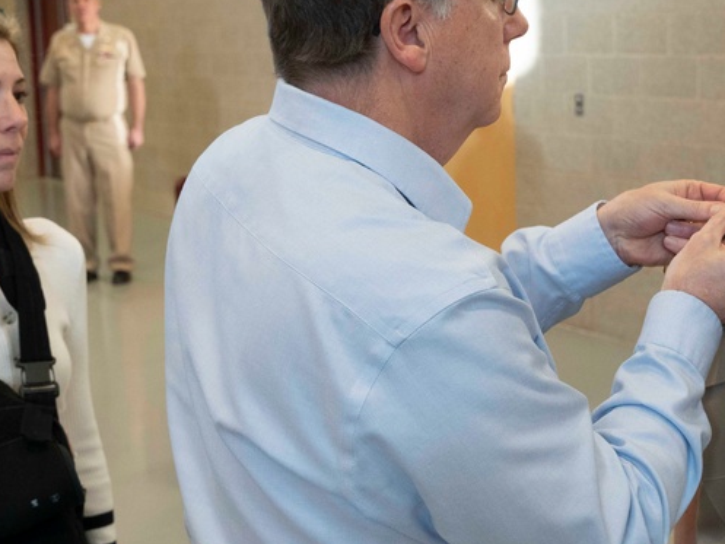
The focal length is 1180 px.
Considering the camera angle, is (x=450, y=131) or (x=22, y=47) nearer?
(x=450, y=131)

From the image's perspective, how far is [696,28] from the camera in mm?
5272

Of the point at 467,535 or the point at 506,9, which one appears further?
the point at 506,9

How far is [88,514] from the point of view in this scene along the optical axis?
1955 mm

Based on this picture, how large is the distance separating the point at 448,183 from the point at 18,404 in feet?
2.55

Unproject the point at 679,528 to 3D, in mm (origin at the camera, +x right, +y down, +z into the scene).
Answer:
(461, 374, 1699)

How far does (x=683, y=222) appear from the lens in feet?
5.08

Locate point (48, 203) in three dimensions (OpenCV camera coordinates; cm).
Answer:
(-308, -68, 1176)

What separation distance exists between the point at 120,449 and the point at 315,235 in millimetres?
3907

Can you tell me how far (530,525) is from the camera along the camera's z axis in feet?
3.35

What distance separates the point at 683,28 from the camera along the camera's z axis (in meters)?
5.34

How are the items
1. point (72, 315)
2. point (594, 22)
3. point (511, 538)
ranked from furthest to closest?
1. point (594, 22)
2. point (72, 315)
3. point (511, 538)

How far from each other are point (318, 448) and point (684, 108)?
4672 mm

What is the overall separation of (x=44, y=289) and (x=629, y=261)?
3.04 feet

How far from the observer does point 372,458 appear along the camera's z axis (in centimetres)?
107

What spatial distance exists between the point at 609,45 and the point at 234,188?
489 centimetres

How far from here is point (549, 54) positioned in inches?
243

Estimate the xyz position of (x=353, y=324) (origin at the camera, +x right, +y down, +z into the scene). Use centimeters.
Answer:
(-1, 5, 104)

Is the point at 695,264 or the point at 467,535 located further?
the point at 695,264

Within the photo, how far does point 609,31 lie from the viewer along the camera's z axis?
5.76 meters

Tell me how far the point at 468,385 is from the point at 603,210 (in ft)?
2.16

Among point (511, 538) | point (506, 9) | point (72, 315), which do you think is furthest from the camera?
point (72, 315)

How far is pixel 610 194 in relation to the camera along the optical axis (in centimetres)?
603
